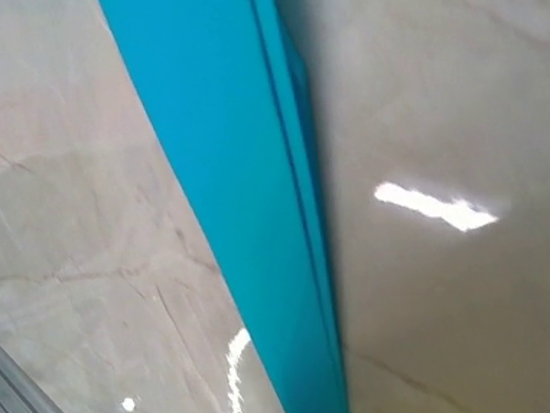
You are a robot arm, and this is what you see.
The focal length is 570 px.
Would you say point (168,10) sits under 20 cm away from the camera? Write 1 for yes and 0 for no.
1
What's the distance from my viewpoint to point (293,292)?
8.2 cm from the camera.
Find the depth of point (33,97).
Roughly 13.4 cm from the viewpoint.
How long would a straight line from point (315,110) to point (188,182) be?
2.5 cm
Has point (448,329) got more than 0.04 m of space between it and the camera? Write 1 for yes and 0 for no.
1
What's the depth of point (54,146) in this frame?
I'd estimate 13.5 cm.
